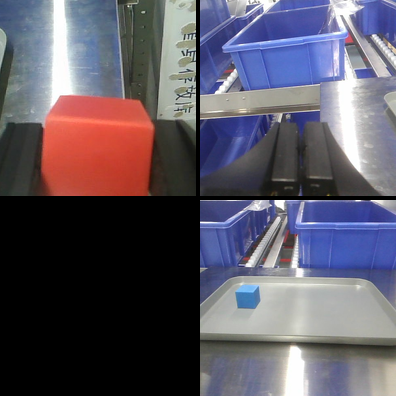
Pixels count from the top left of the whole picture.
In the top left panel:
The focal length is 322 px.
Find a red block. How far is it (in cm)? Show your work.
Pixel: (99, 161)
Endpoints: (41, 157), (151, 163)
Size in pixels = √((151 − 41)² + (163 − 157)²) = 110 px
Physical size ≈ 3.2 cm
Depth = focal length × physical size ÷ size in pixels = 322 × 3.2 ÷ 110 = 9.4 cm
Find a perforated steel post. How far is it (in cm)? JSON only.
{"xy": [147, 8], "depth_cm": 75.7}
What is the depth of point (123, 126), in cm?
9.3
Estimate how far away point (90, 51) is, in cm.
39.0
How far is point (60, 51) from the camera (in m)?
0.394
